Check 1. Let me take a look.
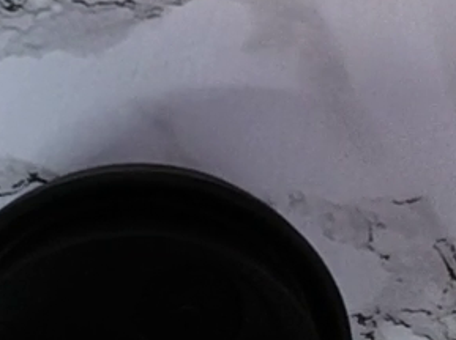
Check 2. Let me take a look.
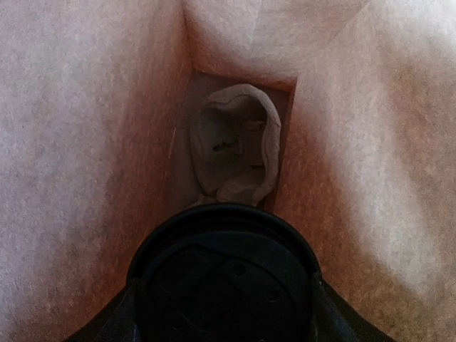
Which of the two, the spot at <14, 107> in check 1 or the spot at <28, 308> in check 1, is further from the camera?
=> The spot at <14, 107> in check 1.
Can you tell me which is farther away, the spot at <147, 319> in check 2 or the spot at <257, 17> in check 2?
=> The spot at <257, 17> in check 2.
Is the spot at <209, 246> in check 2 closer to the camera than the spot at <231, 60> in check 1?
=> Yep.
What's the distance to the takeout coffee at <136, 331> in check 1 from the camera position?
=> 3 inches.
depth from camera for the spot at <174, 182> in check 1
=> 4 inches.
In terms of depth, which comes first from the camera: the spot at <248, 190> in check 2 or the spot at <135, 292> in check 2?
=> The spot at <135, 292> in check 2.
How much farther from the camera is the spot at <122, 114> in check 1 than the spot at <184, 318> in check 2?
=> 2 inches.
